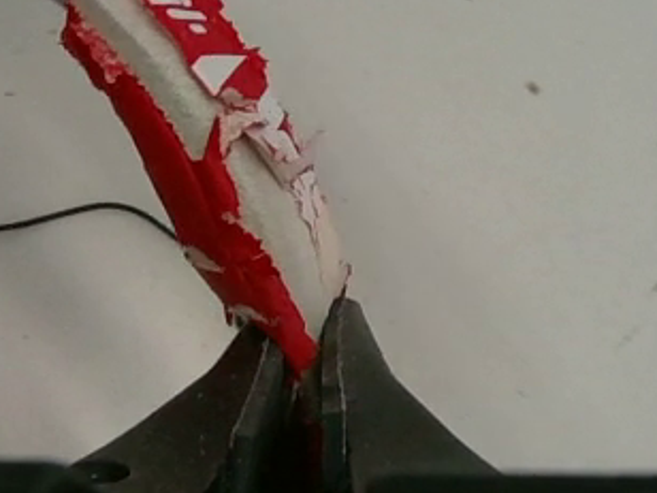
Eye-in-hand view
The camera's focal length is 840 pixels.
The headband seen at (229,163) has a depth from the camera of 112 mm.
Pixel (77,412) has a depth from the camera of 330 mm.
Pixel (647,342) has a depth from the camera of 379 mm.
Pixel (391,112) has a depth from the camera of 384 mm.
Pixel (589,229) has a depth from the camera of 387 mm.
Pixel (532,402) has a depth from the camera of 363 mm.
